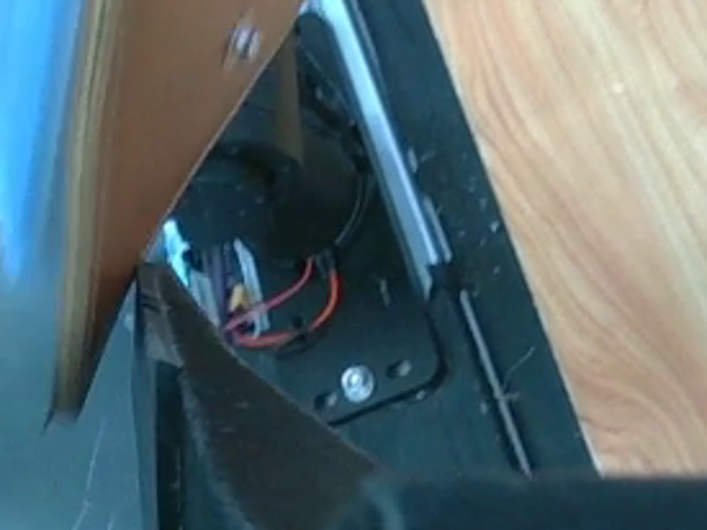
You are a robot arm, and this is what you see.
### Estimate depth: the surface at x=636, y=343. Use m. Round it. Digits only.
0.44

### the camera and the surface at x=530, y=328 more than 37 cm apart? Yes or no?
Yes.

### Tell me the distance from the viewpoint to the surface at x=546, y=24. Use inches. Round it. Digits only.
20

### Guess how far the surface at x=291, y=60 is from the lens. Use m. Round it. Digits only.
0.42

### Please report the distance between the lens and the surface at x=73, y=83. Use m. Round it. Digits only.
0.10

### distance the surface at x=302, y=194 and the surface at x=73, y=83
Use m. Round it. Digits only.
0.35

